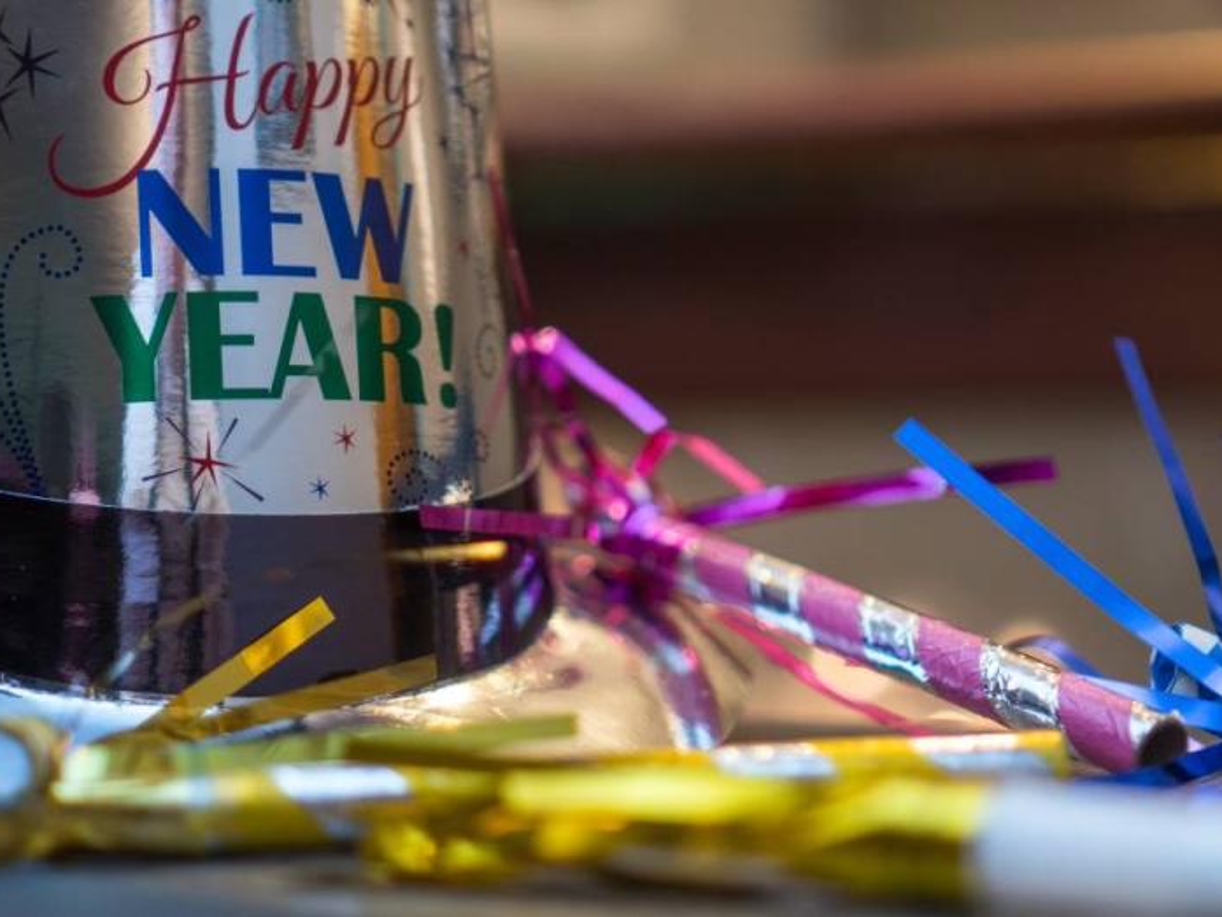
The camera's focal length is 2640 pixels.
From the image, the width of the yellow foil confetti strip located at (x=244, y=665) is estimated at 0.5 centimeters.
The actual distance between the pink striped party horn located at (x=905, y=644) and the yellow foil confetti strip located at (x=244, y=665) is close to 12.3 centimeters.
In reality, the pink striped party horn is 1.2 centimeters wide.
